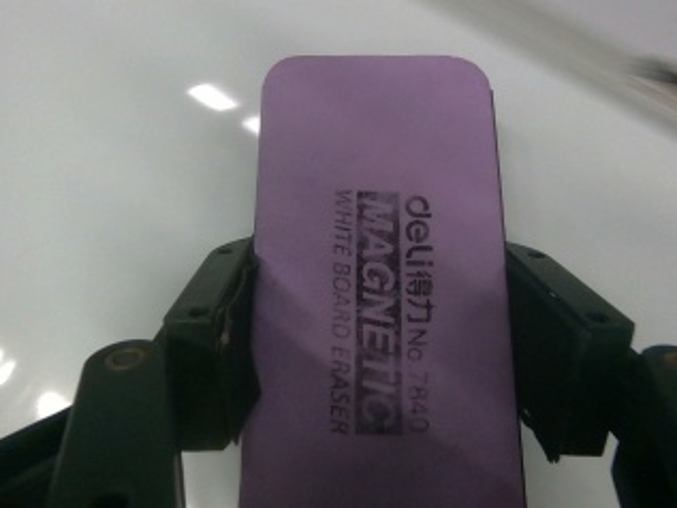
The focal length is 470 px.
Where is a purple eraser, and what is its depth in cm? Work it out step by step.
Location: (381, 427)
Edge pixels: (257, 282), (505, 282)
Size in the image = 505 - 257 = 248 px
Physical size ~ 4.5 cm
Depth = focal length * physical size / size in the image = 470 * 4.5 / 248 = 8.5 cm
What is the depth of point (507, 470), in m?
0.075
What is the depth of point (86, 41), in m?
0.137
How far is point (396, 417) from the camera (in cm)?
7.8
